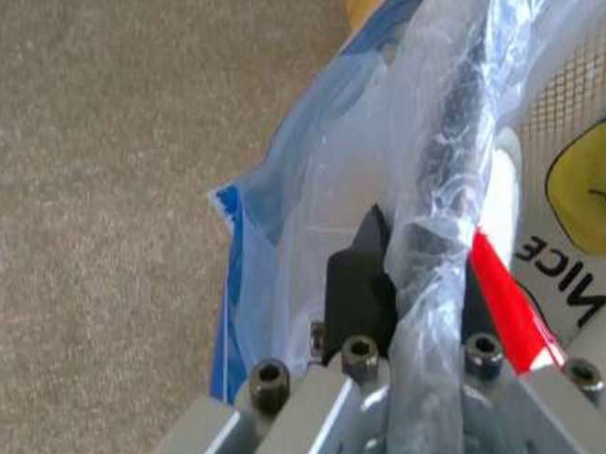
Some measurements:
The 3D distance between pixel (83, 15) and pixel (365, 2) comes to 0.279 metres.
From the viewpoint of this photo, pixel (83, 15) is 0.462 metres away.
From the lens, pixel (8, 80) is about 0.431 metres away.
Pixel (115, 362) and pixel (8, 80) sit about 0.214 metres from each other.
The camera is separated from pixel (17, 143) by 0.419 metres.
The camera sees pixel (157, 25) at a depth of 0.477 metres.
Comparing pixel (115, 362) with pixel (476, 413), the object at greater depth is pixel (115, 362).
The direct distance between pixel (17, 143) and pixel (476, 413) works out to 0.441 metres.
